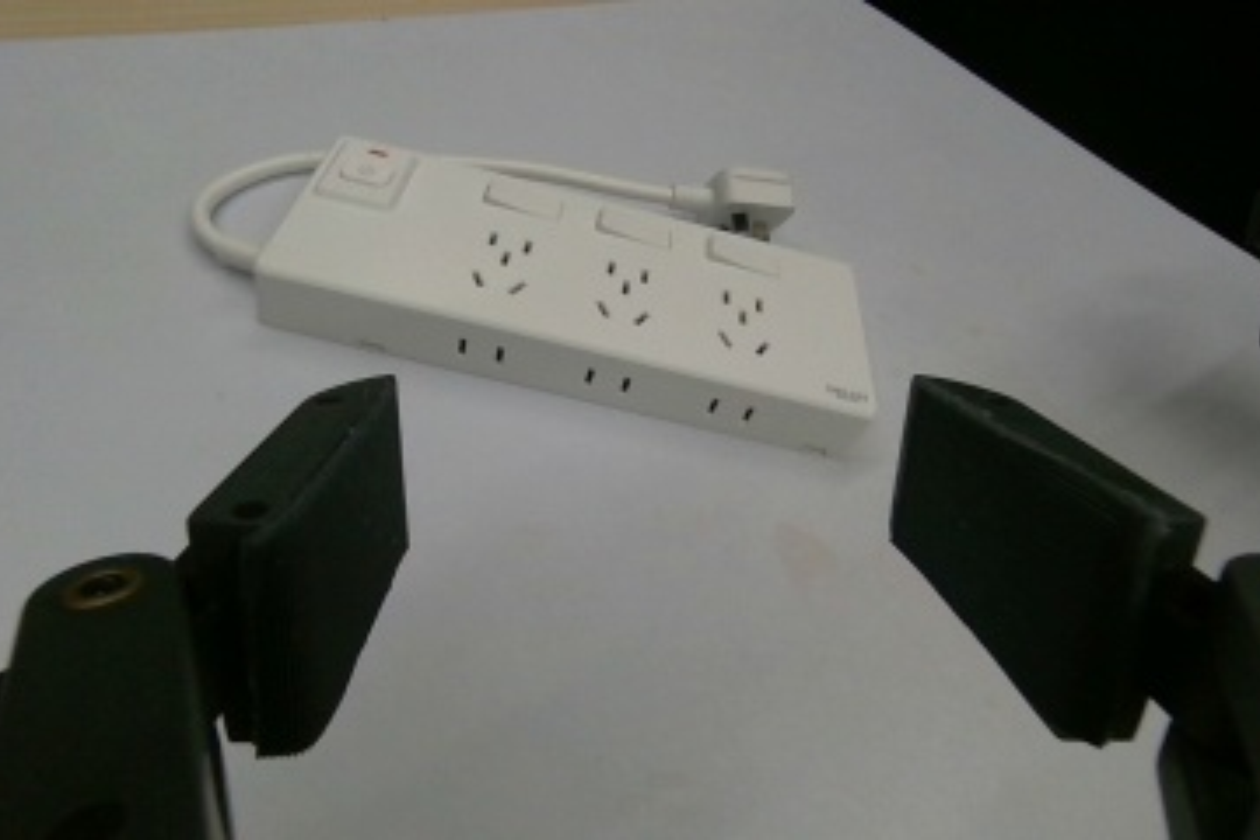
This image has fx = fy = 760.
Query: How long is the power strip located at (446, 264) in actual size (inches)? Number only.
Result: 8.1
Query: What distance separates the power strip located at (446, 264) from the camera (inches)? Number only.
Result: 10.2
